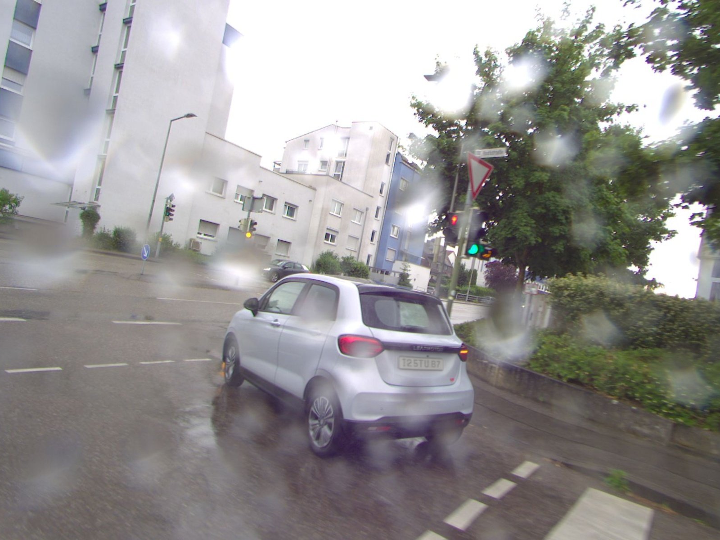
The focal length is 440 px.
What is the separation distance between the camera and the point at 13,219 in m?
25.4

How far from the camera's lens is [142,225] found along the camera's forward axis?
2971cm

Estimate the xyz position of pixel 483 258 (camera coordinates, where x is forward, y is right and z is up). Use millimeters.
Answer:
(7742, 2178, 191)

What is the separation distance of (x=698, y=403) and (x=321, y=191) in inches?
1523

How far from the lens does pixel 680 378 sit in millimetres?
5838

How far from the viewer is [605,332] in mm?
8256

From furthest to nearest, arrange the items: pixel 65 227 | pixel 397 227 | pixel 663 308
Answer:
pixel 397 227, pixel 65 227, pixel 663 308

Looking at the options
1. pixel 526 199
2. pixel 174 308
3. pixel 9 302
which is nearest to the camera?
pixel 9 302

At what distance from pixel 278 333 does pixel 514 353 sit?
17.4 feet

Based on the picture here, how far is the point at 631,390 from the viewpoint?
6189mm

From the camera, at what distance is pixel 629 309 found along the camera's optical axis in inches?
312

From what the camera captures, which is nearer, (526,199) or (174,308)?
(174,308)

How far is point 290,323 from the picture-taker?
15.1 feet

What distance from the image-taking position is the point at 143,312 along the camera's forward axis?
11.1 m

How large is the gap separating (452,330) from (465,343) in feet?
0.63

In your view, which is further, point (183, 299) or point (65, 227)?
point (65, 227)

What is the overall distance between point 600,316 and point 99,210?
93.2 ft

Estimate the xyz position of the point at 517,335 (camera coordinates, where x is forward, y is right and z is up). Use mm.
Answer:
(8756, 3170, -1269)

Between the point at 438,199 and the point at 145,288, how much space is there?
1085 cm

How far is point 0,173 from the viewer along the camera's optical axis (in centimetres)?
2797

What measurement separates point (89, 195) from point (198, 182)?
694 cm

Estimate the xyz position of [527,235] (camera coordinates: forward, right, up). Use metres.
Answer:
(12.40, 4.75, 0.95)

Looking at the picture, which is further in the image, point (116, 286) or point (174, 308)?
point (116, 286)
